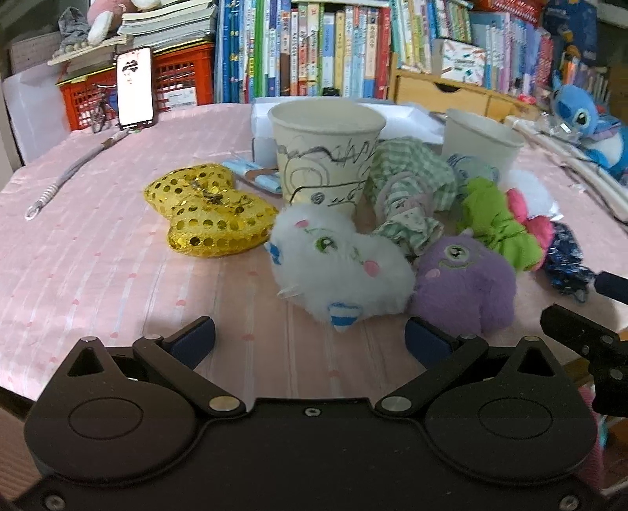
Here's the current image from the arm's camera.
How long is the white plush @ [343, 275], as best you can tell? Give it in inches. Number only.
3.2
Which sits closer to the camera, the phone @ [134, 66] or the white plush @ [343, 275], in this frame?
white plush
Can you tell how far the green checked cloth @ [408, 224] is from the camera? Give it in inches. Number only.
6.7
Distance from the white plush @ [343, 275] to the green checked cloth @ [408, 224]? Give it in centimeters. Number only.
6.0
